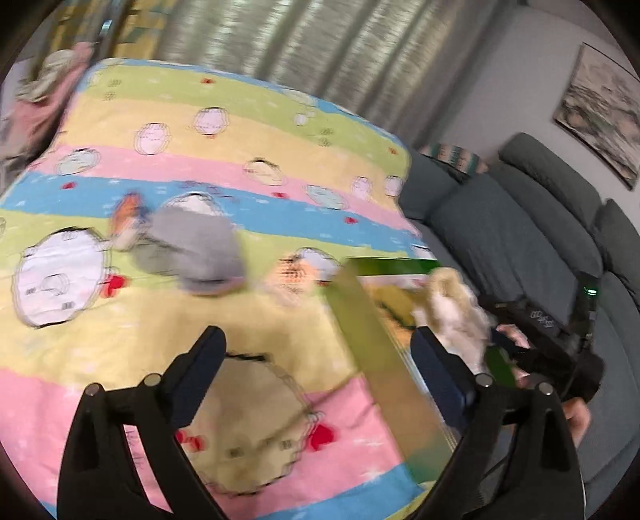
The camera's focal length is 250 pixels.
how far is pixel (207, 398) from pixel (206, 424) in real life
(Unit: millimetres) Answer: Around 25 mm.
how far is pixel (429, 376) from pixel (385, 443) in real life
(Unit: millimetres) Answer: Around 185 mm.
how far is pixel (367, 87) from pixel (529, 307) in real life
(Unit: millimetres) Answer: Around 1128 mm.
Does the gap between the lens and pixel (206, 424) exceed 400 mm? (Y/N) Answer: N
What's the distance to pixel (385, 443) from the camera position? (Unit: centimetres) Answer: Estimated at 20.2 cm.
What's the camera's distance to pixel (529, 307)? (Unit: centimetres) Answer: Maybe 15.5 cm.
